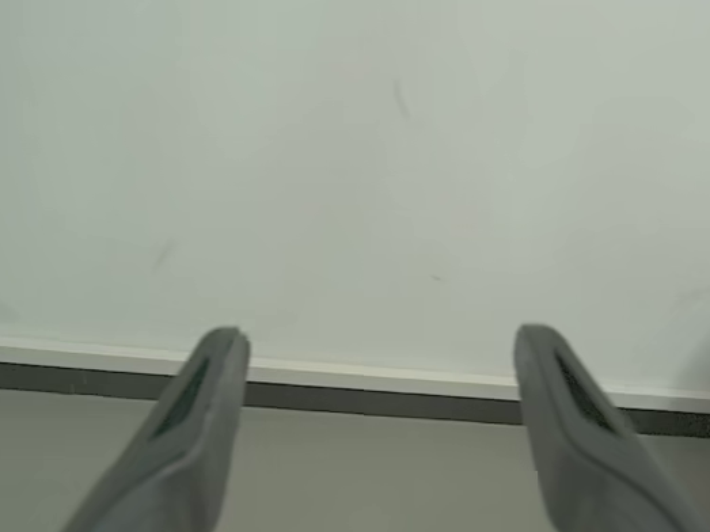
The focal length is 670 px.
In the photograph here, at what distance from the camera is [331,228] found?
2.188 feet

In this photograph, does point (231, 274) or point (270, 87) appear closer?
point (270, 87)

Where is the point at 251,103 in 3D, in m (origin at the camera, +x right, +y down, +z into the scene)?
(-0.091, -0.145, 0.599)

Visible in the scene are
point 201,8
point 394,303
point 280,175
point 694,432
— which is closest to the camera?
point 201,8

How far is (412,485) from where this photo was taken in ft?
2.35

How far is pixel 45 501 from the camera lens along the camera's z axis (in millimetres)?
639

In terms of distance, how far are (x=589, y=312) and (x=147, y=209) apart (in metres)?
0.48

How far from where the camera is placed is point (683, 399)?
0.80m

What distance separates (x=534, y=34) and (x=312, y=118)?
8.10 inches

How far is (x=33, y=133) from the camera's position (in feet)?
1.99

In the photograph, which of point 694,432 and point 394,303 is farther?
point 694,432

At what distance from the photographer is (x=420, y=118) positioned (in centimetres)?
61.1

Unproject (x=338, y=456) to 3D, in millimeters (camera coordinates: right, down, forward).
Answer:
(-18, 214, 737)

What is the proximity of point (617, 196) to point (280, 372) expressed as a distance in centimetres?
40.5

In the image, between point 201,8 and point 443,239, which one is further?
point 443,239

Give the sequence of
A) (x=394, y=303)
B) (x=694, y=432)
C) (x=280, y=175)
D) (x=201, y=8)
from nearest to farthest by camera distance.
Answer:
(x=201, y=8), (x=280, y=175), (x=394, y=303), (x=694, y=432)

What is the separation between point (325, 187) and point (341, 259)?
0.270ft

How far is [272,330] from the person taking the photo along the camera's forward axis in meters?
0.73

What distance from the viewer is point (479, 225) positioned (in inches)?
26.42

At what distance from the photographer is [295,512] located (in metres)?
0.67

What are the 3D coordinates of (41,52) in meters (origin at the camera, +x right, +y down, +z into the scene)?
(-0.266, -0.182, 0.569)

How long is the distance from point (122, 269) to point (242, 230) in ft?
0.44

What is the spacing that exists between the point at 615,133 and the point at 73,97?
49.5cm
